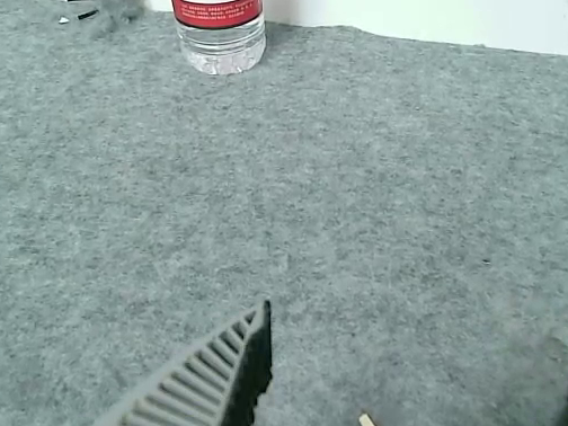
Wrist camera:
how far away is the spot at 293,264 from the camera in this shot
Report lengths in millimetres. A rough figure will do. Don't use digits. two hundred forty-five millimetres
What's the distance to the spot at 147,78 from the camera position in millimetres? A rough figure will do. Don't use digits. three hundred seventy millimetres
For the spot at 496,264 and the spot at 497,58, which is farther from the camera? the spot at 497,58
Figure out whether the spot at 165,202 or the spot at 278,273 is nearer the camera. the spot at 278,273
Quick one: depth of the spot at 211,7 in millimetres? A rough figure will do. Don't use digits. three hundred thirty-five millimetres
